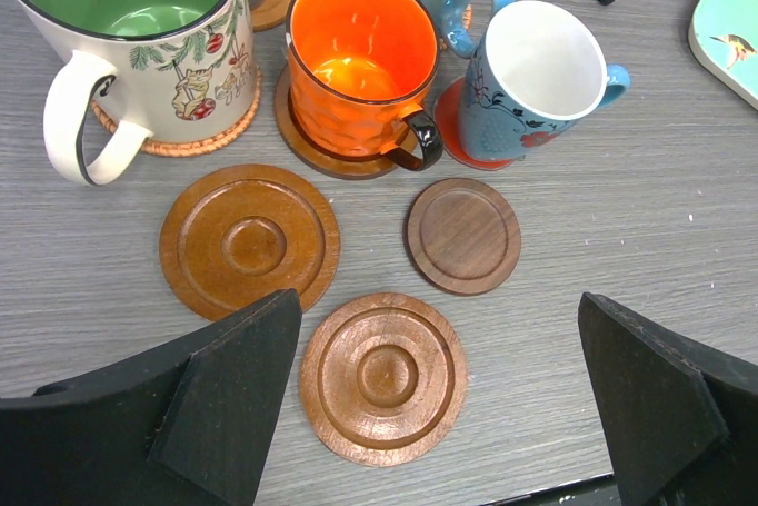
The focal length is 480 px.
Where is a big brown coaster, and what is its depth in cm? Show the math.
Pixel: (248, 239)
Edge pixels: (160, 250), (338, 230)
Apparent size = √((338 − 160)² + (250 − 230)²) = 179 px
Actual size ≈ 10.8 cm
Distance = focal length × actual size ÷ apparent size = 480 × 10.8 ÷ 179 = 29.0 cm
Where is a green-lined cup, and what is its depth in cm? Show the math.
Pixel: (182, 63)
Edge pixels: (55, 77), (250, 24)
Apparent size = √((250 − 55)² + (77 − 24)²) = 202 px
Actual size ≈ 9.5 cm
Distance = focal length × actual size ÷ apparent size = 480 × 9.5 ÷ 202 = 22.6 cm
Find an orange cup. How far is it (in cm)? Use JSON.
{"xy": [362, 47], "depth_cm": 33.6}
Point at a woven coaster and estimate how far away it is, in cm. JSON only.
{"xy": [160, 149], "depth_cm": 30.9}
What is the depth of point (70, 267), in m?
0.284
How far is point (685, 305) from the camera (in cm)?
40.3
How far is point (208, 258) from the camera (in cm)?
30.0
